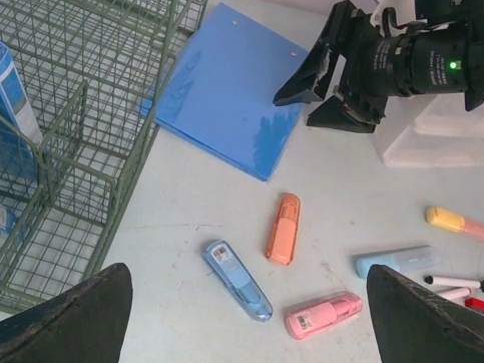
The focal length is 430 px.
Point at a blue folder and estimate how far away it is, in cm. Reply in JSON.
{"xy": [237, 61], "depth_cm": 54.1}
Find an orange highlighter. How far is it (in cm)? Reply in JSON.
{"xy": [282, 237], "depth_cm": 42.9}
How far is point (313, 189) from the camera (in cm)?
49.3
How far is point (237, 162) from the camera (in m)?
0.469
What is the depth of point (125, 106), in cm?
45.7
